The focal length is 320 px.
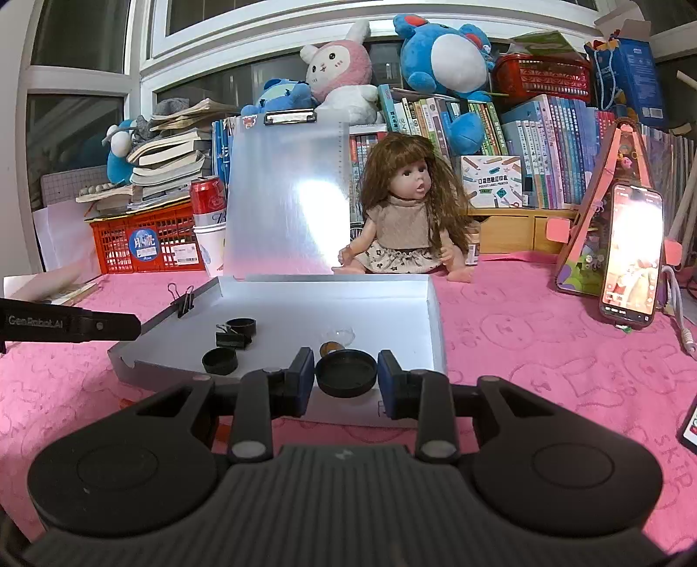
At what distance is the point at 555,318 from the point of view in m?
0.326

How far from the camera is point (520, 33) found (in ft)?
1.787

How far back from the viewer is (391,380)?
99 millimetres

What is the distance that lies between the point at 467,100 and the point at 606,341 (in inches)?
19.68

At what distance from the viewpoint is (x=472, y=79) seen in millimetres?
543

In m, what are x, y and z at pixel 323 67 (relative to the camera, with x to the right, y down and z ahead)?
(-0.046, -0.457, 0.600)

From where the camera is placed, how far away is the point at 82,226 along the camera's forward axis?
621 mm

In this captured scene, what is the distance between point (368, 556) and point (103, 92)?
3.558 feet

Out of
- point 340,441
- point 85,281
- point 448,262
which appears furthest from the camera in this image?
point 85,281

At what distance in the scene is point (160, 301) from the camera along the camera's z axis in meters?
0.467

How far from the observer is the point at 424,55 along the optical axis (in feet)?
1.678

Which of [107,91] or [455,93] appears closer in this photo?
[455,93]

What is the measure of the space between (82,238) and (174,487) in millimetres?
875

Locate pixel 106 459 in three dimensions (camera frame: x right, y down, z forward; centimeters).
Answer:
(-4.6, 3.5, 4.3)

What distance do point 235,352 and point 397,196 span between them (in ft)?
1.110

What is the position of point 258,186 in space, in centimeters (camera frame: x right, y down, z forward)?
(-15.6, -16.7, 56.4)

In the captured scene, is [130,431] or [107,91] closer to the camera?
[130,431]

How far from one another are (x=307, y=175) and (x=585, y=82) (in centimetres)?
63.6

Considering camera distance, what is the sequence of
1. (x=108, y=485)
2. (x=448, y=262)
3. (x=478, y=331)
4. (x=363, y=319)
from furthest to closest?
(x=448, y=262) > (x=363, y=319) > (x=478, y=331) > (x=108, y=485)

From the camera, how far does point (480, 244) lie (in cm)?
52.6

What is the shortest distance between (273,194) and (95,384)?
427mm

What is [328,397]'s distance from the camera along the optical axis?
0.207 m

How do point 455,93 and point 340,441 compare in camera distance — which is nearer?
point 340,441
